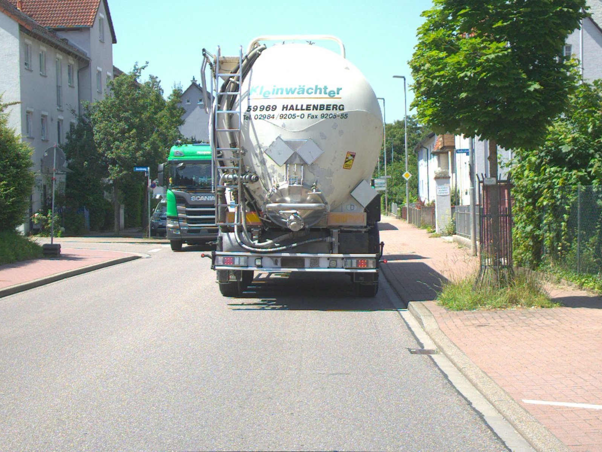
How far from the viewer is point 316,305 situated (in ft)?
62.7

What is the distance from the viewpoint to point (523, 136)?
649 inches

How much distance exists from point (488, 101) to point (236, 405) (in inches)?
304

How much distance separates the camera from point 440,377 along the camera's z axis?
38.2 ft

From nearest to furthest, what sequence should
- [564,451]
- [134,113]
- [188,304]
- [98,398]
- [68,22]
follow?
[564,451] → [98,398] → [188,304] → [134,113] → [68,22]

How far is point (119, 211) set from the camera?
60348mm

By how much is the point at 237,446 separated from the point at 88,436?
102 cm

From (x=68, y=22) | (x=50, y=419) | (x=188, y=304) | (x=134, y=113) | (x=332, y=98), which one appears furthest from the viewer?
(x=68, y=22)

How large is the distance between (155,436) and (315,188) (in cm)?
931

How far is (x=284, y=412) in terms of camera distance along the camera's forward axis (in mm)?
9615

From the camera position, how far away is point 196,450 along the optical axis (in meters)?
8.02

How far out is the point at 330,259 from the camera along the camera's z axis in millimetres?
17517

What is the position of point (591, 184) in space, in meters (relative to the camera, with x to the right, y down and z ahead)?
(4.78, -0.69, 21.31)

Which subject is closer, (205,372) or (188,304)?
(205,372)

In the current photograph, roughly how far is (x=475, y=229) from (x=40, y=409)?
3023 centimetres

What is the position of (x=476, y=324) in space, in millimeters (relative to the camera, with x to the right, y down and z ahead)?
(2099, 1173, 15492)

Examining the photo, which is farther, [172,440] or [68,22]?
[68,22]

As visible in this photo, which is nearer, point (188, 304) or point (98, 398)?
point (98, 398)

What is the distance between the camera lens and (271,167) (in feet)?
58.1

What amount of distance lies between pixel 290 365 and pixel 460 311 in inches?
193

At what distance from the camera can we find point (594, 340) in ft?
44.5

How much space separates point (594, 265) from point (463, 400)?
10950mm

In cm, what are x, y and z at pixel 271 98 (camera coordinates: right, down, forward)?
(-40, -173, 1762)
